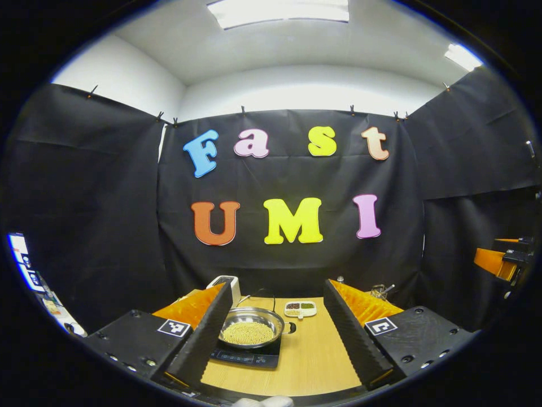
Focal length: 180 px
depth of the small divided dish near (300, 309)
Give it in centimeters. 70.6 centimeters.
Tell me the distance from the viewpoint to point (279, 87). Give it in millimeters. 1492 millimeters.
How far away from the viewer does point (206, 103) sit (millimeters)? 1562 millimeters.
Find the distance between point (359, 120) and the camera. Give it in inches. 40.6 inches.
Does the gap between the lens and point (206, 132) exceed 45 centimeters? Yes.
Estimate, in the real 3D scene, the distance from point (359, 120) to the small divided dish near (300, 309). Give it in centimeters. 135.9 centimeters.
